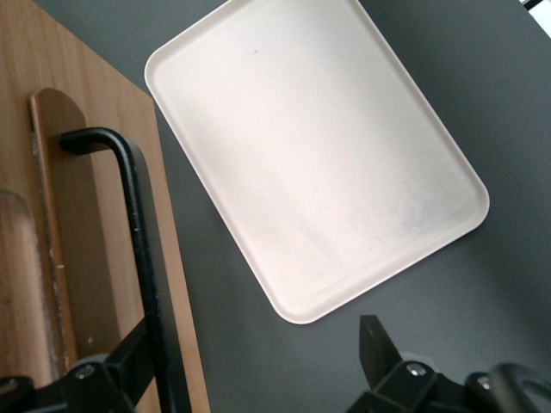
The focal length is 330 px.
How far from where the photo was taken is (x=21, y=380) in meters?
0.094

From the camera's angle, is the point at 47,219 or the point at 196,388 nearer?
the point at 47,219

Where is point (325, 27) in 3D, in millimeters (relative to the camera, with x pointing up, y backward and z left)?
(216, -396, -55)

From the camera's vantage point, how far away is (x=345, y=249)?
1.259 feet

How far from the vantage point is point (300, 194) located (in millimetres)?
393

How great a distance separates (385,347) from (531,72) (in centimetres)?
40.3

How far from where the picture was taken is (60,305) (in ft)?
0.420

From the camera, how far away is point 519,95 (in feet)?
1.197

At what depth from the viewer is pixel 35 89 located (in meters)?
0.145

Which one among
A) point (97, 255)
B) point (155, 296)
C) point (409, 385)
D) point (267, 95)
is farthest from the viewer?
point (267, 95)

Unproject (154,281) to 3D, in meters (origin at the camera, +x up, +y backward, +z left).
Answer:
(-0.029, -0.129, 0.049)

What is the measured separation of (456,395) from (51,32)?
0.231m

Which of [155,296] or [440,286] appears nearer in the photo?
[155,296]

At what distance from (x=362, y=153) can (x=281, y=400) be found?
306 mm

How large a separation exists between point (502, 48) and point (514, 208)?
180 mm

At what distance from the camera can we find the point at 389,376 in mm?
95

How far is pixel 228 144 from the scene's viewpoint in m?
0.407

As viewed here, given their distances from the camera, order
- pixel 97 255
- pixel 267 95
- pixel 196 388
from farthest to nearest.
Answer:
pixel 267 95
pixel 196 388
pixel 97 255

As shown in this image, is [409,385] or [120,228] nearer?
[409,385]

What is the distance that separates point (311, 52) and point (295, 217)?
0.199 m

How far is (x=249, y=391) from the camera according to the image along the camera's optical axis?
0.394m

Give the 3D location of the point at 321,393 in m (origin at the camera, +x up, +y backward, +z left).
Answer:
(-0.217, -0.382, -0.049)
